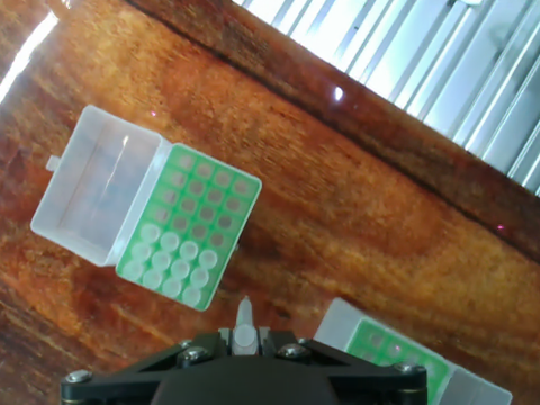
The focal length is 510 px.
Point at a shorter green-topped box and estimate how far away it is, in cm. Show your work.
Location: (145, 207)
Endpoints: (115, 264), (169, 143)
Size in the image = sqrt((169 - 115)^2 + (264 - 143)^2) = 133 px
True size ≈ 11.8 cm
Distance = focal length * true size / size in the image = 510 * 11.8 / 133 = 45.2 cm
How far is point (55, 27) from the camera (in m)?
0.568
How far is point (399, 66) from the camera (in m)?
0.590
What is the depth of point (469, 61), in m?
0.595
